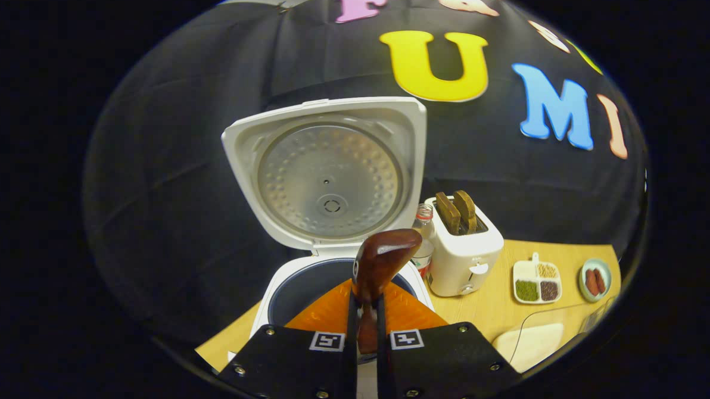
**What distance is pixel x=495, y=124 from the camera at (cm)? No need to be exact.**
I'd say 39 centimetres.

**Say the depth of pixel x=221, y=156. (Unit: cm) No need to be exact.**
Looks like 52 centimetres.

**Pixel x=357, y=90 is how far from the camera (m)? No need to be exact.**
The depth is 0.49 metres.

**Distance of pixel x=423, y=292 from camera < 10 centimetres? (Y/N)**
N

